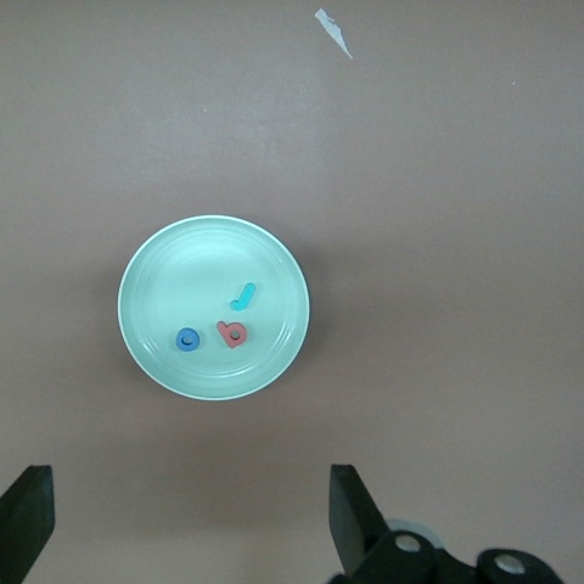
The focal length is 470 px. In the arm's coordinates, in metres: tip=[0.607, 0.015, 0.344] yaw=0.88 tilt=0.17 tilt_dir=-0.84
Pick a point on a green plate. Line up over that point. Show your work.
Green plate: at (214, 292)
Where the gripper would land: (220, 272)
Gap right in the picture ≈ -0.007 m
Gap up in the picture ≈ -0.021 m
Picture right, in the arm's axes = (cos(yaw), sin(yaw)) = (cos(0.88), sin(0.88)) = (0.637, 0.771)
Picture up, in the arm's axes = (-sin(yaw), cos(yaw)) = (-0.771, 0.637)
Move = gap right × picture right + gap up × picture up = -0.007 × (0.637, 0.771) + (-0.021) × (-0.771, 0.637) = (0.012, -0.019) m
New position = tip + move = (0.607, 0.015) + (0.012, -0.019) = (0.619, -0.004) m
Distance to move = √(0.012² + (-0.019)²) = 0.022 m
Lined up already (within 0.02 m)? 0.022 ≥ 0.02, so no
